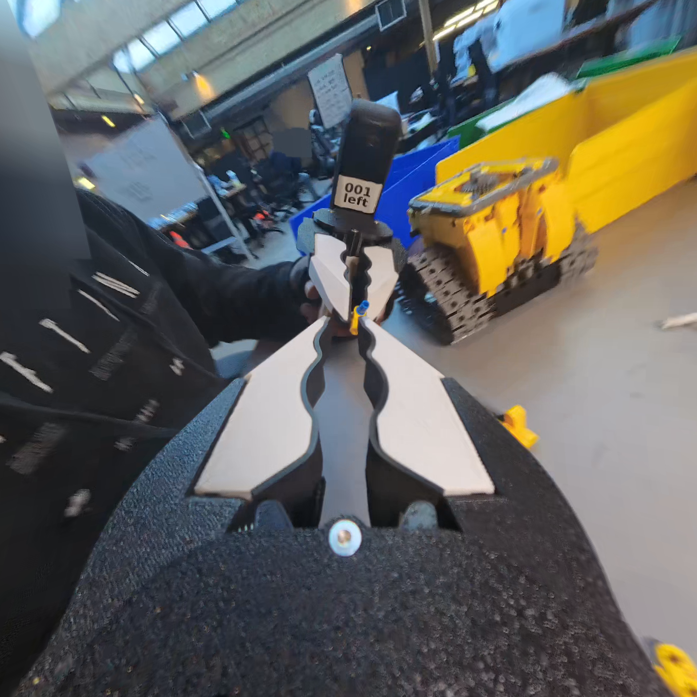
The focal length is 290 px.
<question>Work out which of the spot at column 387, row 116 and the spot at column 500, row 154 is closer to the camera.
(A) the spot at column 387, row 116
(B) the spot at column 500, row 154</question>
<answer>A</answer>
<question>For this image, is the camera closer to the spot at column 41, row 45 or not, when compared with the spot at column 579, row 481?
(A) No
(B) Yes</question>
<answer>A</answer>
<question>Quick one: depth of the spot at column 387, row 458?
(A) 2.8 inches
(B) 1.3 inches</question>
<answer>A</answer>
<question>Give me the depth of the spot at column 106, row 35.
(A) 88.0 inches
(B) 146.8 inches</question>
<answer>B</answer>
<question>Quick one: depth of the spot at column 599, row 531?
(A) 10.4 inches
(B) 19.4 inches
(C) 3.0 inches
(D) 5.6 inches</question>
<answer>D</answer>
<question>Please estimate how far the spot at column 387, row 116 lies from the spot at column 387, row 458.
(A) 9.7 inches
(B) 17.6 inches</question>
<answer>A</answer>
